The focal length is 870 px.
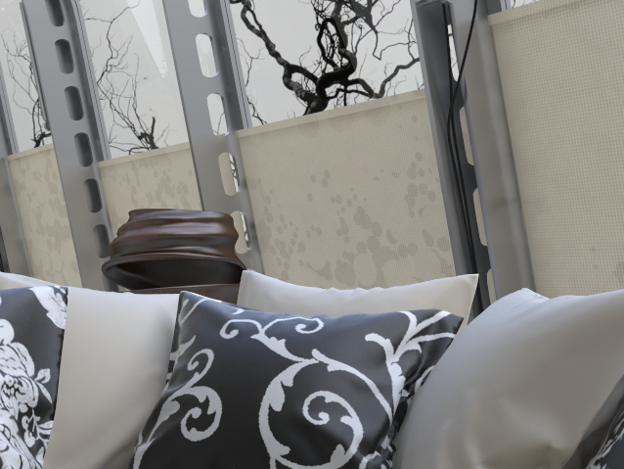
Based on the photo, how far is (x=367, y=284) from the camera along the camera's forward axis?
12.5 feet

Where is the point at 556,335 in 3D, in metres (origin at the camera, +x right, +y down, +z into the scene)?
(0.35, 0.15, 1.27)

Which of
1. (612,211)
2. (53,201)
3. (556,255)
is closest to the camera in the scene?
(612,211)

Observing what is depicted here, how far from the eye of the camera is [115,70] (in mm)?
5190

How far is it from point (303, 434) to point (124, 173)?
4.03 m

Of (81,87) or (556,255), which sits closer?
(556,255)

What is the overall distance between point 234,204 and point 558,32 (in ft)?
6.44

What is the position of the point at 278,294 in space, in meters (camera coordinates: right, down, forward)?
(-0.08, 0.14, 2.00)

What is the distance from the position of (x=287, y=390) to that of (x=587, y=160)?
5.78ft

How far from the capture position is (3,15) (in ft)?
20.2

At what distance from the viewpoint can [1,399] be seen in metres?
1.35

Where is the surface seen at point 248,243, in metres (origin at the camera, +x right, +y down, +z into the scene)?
(-0.32, 0.04, 4.39)

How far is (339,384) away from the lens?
1483 mm

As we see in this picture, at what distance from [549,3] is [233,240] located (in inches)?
55.6

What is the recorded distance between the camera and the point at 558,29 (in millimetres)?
2835

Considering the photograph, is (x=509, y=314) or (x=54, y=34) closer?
(x=509, y=314)

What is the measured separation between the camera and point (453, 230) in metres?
3.04

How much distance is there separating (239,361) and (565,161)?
69.8 inches

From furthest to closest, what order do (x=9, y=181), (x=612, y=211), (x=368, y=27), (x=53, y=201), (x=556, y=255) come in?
(x=9, y=181), (x=53, y=201), (x=368, y=27), (x=556, y=255), (x=612, y=211)

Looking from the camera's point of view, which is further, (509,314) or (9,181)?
(9,181)

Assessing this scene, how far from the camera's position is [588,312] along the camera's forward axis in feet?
4.13

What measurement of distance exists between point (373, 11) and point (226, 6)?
1.01m

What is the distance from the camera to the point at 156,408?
1.54 meters
